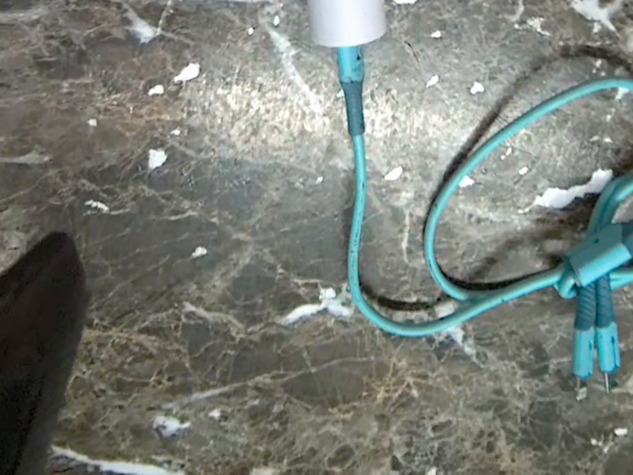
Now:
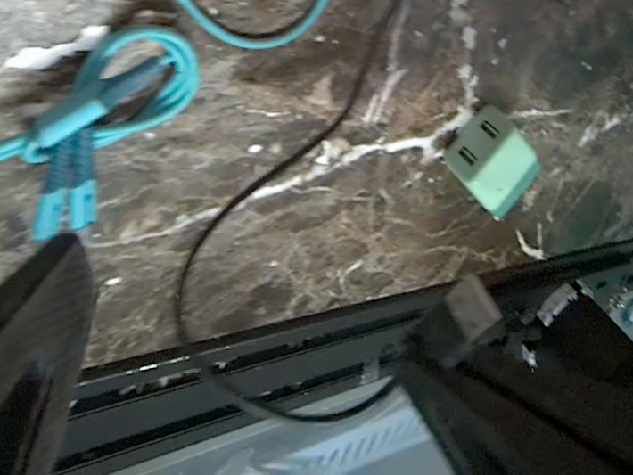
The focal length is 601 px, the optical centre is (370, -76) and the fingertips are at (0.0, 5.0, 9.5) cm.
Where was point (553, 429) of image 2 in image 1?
out of view
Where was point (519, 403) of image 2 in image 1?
out of view
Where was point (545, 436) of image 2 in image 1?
out of view
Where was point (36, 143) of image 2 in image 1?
[573, 280]
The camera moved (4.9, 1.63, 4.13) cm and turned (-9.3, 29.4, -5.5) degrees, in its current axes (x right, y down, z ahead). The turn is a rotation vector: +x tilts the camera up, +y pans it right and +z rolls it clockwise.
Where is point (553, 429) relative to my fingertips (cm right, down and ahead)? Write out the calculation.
In image 1: out of view, so can't triangulate
Depth: about 15.0 cm
Right of the camera: about 4.6 cm
Down from the camera: about 11.8 cm
From the fingertips = (right, down, depth) - fingertips = (4.6, 11.8, 15.0) - (0.0, 5.0, 9.5) = (4.6, 6.8, 5.5) cm
Between the fingers? no
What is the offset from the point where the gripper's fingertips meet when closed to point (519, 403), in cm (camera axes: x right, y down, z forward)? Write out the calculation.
In image 1: out of view, so can't triangulate
Depth: about 15.6 cm
Right of the camera: about 3.9 cm
Down from the camera: about 11.7 cm
From the fingertips = (right, down, depth) - fingertips = (3.9, 11.7, 15.6) - (0.0, 5.0, 9.5) = (3.9, 6.7, 6.1) cm
Between the fingers? no
